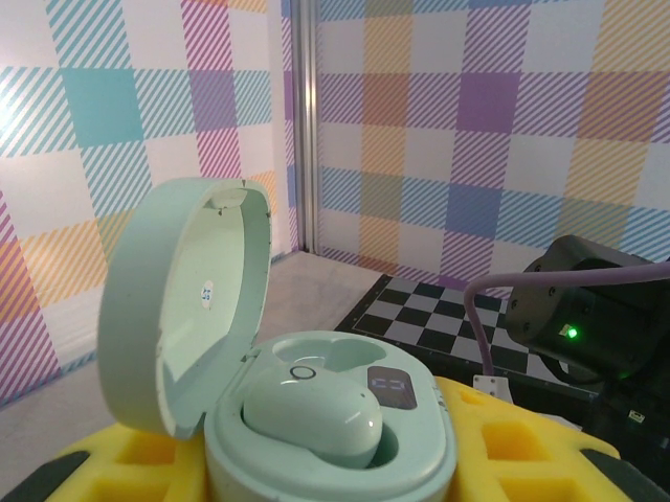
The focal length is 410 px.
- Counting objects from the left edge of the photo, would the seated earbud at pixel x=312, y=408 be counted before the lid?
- No.
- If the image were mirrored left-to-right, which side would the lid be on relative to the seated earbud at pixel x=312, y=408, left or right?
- Right.
